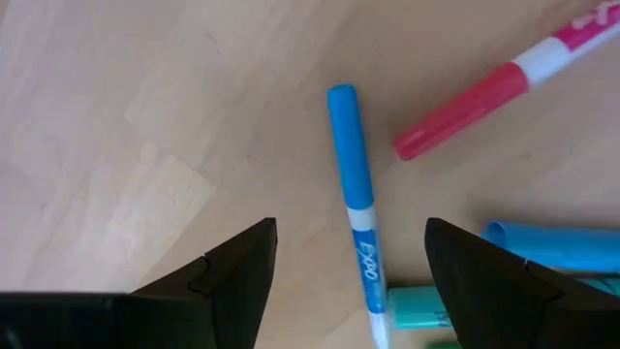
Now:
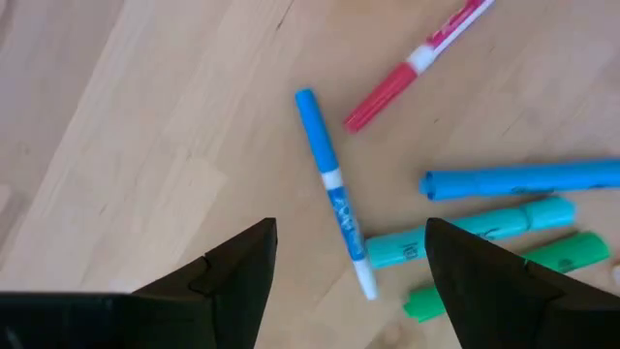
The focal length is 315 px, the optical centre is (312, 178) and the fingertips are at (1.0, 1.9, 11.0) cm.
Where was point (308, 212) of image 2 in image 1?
[321, 246]
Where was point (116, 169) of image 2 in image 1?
[59, 159]
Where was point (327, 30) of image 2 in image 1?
out of view
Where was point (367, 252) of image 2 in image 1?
[391, 309]
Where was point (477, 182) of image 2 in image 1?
[559, 244]
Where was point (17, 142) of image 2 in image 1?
out of view
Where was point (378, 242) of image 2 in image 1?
[407, 301]
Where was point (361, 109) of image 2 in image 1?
[427, 125]
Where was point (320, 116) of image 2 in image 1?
[360, 127]
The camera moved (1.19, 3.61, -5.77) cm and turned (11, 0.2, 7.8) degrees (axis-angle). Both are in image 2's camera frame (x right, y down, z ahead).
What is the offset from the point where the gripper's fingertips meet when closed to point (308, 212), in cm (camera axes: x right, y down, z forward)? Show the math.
Same point in image 1: (321, 246)
Lens distortion: small
Corrected for the turn = (321, 246) rotated by (-11, -0.2, -7.8) degrees = (334, 311)
Disparity in y = 311 - 212 = 99 px
Pixels from centre = 311 - 178 = 133 px
Depth = (focal length * move down - pixels from centre * move ahead) / disparity = (315 * 3.61 - 133 * (-5.77)) / 99 = (1137.15 - (-767.41)) / 99 = 1904.56 / 99 = 19.2 cm
Right of the camera = (x - centre x) * depth / focal length = (308 - 312) * 19.2 / 315 = -0.2 cm
Down from the camera = (y - centre y) * depth / focal length = (212 - 178) * 19.2 / 315 = 2.1 cm
Offset = (right, down, depth) - fingertips = (-0.2, 2.1, 19.2) - (1.0, 1.9, 11.0) = (-1.2, 0.2, 8.2) cm
Would the fingertips close on that exact spot? no
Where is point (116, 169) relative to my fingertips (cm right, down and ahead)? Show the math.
Same point in image 1: (59, 159)
Lens distortion: small
Corrected for the turn = (59, 159) rotated by (-11, -0.2, -7.8) degrees = (57, 255)
Disparity in y = 255 - 169 = 86 px
Pixels from centre = 255 - 178 = 77 px
Depth = (focal length * move down - pixels from centre * move ahead) / disparity = (315 * 3.61 - 77 * (-5.77)) / 86 = (1137.15 - (-444.29)) / 86 = 1581.44 / 86 = 18.4 cm
Right of the camera ≈ -11.6 cm
Down from the camera ≈ -0.5 cm
Offset = (right, down, depth) - fingertips = (-11.6, -0.5, 18.4) - (1.0, 1.9, 11.0) = (-12.6, -2.4, 7.4) cm
Would the fingertips close on that exact spot? no
